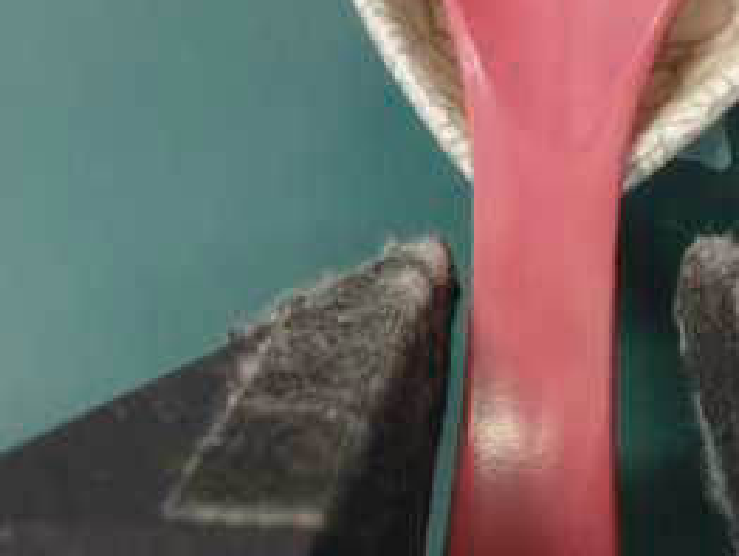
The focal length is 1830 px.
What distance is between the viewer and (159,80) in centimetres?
20.9

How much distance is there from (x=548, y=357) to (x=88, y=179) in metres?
0.062

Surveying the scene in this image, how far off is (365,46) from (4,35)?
4.1 cm

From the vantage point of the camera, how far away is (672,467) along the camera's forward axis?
187 mm

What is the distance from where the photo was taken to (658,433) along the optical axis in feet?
0.620

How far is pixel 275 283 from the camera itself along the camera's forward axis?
197mm

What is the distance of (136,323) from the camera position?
0.642 feet

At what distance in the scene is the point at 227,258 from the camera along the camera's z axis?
0.199m

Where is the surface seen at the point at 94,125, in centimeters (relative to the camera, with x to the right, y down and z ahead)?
(-3.1, -1.7, 20.7)

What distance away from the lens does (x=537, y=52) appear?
0.183 m

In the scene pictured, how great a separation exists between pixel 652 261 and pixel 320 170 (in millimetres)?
38

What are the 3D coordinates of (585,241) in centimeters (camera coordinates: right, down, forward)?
(2.0, -0.3, 17.2)

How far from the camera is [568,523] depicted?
16.0cm

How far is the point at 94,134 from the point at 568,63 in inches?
2.21

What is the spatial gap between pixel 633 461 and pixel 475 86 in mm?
42

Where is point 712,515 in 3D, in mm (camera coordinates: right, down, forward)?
(35, 24, 185)

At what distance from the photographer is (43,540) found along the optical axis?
9.2 centimetres

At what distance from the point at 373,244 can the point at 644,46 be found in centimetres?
3.7
